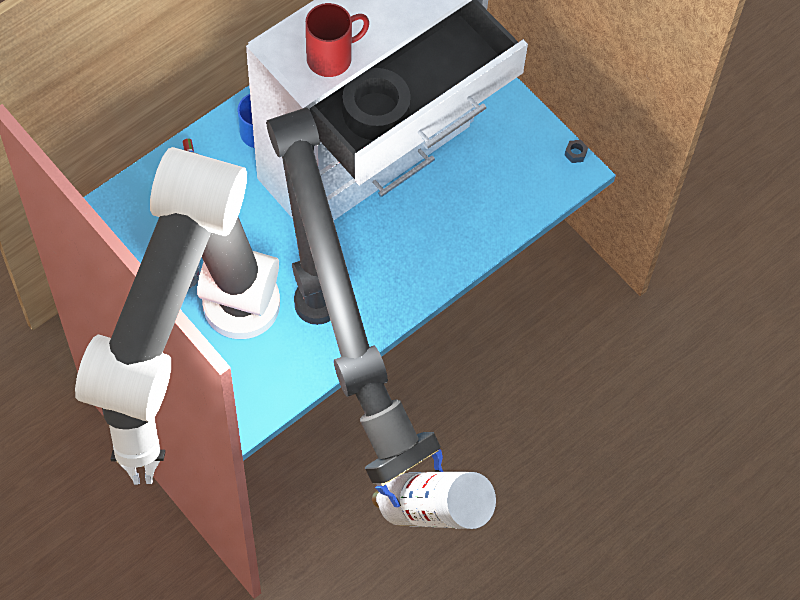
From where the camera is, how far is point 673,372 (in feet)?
13.793

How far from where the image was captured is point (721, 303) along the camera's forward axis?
14.058 ft

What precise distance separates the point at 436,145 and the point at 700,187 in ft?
3.751

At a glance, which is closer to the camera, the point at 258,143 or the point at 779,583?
the point at 258,143

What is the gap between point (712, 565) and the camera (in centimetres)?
400.5

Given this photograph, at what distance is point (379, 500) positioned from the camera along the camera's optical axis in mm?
3021

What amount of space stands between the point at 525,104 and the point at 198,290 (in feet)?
2.558

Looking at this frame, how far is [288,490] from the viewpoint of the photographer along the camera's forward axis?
405.2 cm

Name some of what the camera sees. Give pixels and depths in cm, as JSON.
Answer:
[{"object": "mug", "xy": [331, 38], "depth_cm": 307.7}]

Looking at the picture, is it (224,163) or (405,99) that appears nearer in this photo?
(224,163)

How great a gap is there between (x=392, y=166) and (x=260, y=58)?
0.447 meters

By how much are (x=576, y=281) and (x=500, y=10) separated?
69.6 centimetres

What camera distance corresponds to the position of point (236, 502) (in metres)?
3.410

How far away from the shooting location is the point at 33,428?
4099 millimetres

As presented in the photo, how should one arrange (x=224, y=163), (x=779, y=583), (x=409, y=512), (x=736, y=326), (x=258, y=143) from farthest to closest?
1. (x=736, y=326)
2. (x=779, y=583)
3. (x=258, y=143)
4. (x=409, y=512)
5. (x=224, y=163)

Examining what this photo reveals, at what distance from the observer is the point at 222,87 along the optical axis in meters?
3.967

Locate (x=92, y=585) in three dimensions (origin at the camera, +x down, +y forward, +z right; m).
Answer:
(0.617, 3.945, -0.664)

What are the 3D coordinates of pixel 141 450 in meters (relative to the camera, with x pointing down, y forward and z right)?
(0.237, 2.882, -0.408)
